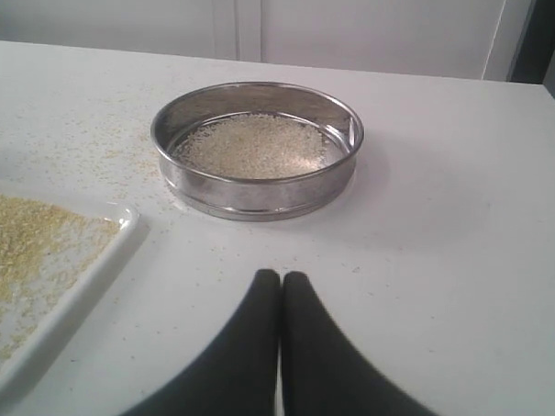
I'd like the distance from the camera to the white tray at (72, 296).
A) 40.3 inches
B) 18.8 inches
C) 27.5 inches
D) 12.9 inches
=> D)
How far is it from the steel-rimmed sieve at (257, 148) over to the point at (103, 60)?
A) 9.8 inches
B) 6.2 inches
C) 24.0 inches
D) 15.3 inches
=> D)
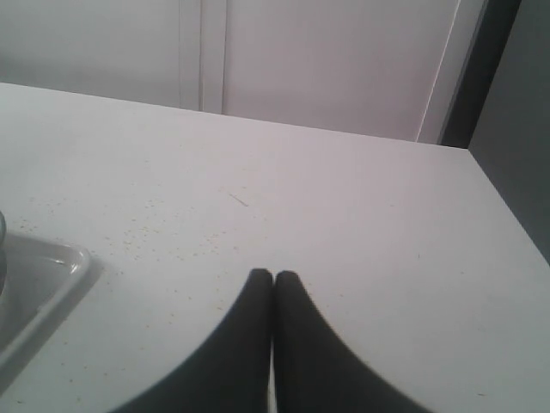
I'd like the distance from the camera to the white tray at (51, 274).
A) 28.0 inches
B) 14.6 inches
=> B)
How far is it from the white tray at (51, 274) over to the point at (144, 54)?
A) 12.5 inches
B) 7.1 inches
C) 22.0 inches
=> C)
